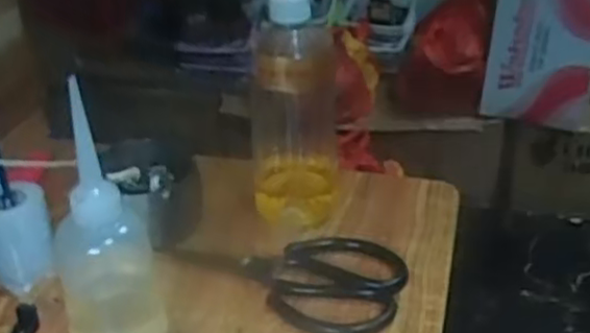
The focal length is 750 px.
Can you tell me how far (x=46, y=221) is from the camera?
566mm

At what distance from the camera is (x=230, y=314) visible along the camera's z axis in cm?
53.1

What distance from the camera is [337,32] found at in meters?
1.92

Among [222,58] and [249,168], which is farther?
[222,58]

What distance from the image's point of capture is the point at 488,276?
171.6 centimetres

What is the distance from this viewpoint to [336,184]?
0.66 metres

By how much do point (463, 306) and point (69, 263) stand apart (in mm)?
1276

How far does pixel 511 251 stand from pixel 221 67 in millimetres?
945

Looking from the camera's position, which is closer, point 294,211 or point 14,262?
point 14,262

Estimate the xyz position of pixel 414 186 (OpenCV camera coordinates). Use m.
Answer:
(0.105, 0.017, 0.665)

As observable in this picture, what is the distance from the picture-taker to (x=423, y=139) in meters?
1.87

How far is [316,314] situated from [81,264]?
16.3 centimetres

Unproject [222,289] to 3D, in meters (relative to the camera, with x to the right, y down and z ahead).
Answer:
(-0.053, 0.091, 0.553)

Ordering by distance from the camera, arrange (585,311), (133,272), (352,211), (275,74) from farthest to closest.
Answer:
(585,311), (352,211), (275,74), (133,272)

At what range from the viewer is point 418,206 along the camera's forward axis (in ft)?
2.10

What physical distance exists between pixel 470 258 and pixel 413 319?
1283mm

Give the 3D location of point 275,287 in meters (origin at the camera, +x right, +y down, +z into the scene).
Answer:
(-0.014, 0.089, 0.552)

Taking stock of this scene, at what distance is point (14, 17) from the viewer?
718mm

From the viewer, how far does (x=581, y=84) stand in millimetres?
1864

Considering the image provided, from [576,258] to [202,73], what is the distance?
1.11 m

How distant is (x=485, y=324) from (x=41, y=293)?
1.21m

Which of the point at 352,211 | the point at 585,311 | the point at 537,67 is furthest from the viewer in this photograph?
the point at 537,67

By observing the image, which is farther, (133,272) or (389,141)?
(389,141)
